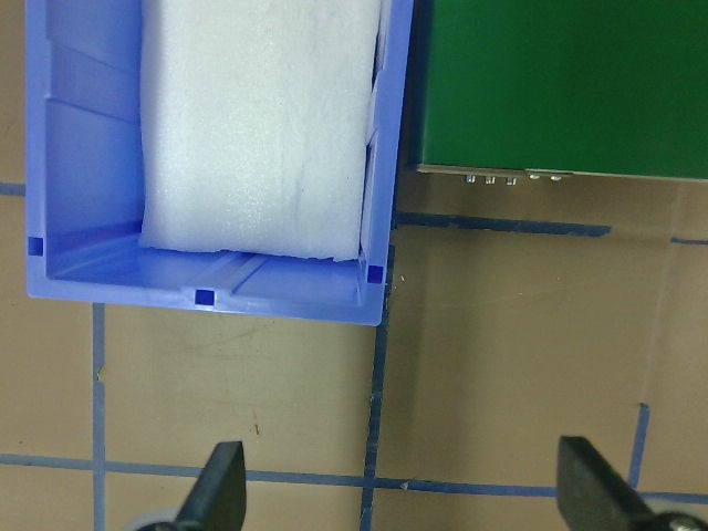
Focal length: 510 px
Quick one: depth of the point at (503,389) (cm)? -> Roughly 45.0 cm.
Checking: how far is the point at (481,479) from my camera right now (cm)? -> Roughly 46.4 cm.
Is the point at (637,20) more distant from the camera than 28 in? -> No.
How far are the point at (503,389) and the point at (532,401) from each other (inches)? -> Roughly 1.1 in.
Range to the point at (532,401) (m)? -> Roughly 0.452 m.
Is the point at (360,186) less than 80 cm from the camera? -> Yes.
